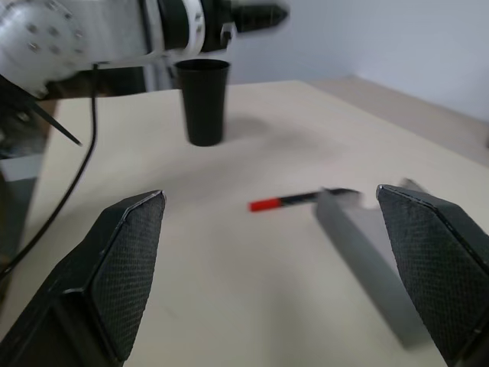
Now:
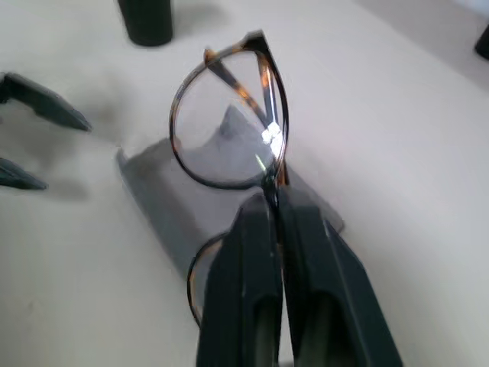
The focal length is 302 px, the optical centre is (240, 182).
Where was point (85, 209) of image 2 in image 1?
hidden
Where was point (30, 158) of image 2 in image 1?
hidden
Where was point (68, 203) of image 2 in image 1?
hidden
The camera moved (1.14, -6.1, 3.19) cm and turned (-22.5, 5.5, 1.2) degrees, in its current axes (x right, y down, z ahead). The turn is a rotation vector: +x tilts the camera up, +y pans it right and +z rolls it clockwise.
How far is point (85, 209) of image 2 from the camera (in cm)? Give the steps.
In image 1: hidden, so can't triangulate
Estimated depth ≈ 24.1 cm
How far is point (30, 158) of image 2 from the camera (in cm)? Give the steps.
In image 1: hidden, so can't triangulate
Estimated depth ≈ 26.4 cm
